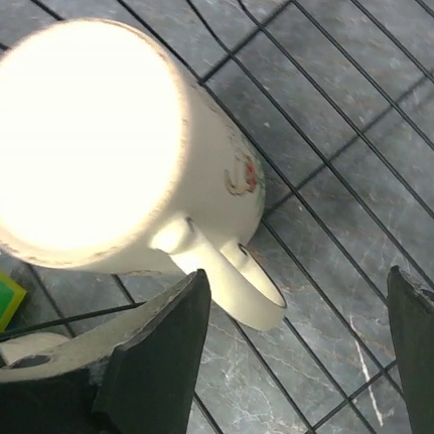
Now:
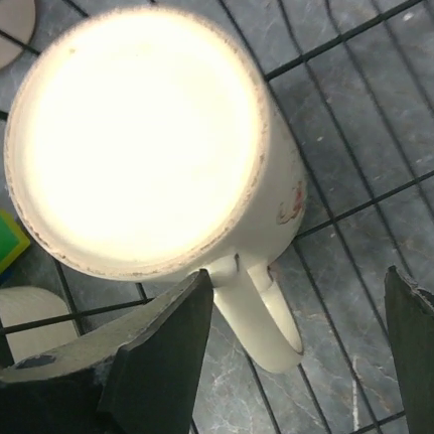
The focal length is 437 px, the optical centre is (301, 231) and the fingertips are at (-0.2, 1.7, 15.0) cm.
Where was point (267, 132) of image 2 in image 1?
[185, 99]
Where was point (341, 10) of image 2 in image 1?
[256, 6]
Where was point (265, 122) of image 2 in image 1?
[181, 90]
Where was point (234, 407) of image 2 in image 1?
[250, 396]
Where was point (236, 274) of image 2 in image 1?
[191, 235]
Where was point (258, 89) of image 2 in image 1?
[168, 62]
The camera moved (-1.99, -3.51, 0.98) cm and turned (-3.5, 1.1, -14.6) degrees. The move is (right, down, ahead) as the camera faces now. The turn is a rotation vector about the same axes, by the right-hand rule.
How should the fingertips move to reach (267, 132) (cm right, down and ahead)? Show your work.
In image 1: (185, 99)
Lens distortion: small
Corrected for the turn = (185, 99) rotated by (3.5, -1.1, 14.6) degrees = (215, 42)
Disparity in y = 42 - 132 = -90 px
Pixels from centre = 42 - 231 = -189 px
Depth = (focal length * move down - pixels from centre * move ahead) / disparity = (437 * (-3.51) - (-189) * 0.98) / (-90) = (-1533.87 - (-185.22)) / (-90) = -1348.65 / (-90) = 15.0 cm
Right of the camera = (x - centre x) * depth / focal length = (267 - 301) * 15.0 / 437 = -1.2 cm
Down from the camera = (y - centre y) * depth / focal length = (132 - 231) * 15.0 / 437 = -3.4 cm
Offset = (right, down, depth) - fingertips = (-1.2, -3.4, 15.0) - (-0.2, 1.7, 15.0) = (-1.0, -5.1, 0.0) cm
Between the fingers? no
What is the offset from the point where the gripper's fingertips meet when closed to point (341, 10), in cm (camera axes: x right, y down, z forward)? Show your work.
In image 1: (256, 6)
Lens distortion: small
Corrected for the turn = (256, 6) rotated by (3.5, -1.1, 14.6) degrees = (310, -34)
Disparity in y = -34 - 10 = -44 px
Pixels from centre = -34 - 231 = -265 px
Depth = (focal length * move down - pixels from centre * move ahead) / disparity = (437 * (-3.51) - (-265) * 0.98) / (-44) = (-1533.87 - (-259.7)) / (-44) = -1274.17 / (-44) = 29.0 cm
Right of the camera = (x - centre x) * depth / focal length = (341 - 301) * 29.0 / 437 = 2.7 cm
Down from the camera = (y - centre y) * depth / focal length = (10 - 231) * 29.0 / 437 = -14.7 cm
Offset = (right, down, depth) - fingertips = (2.7, -14.7, 29.0) - (-0.2, 1.7, 15.0) = (2.9, -16.4, 14.0) cm
Between the fingers? no
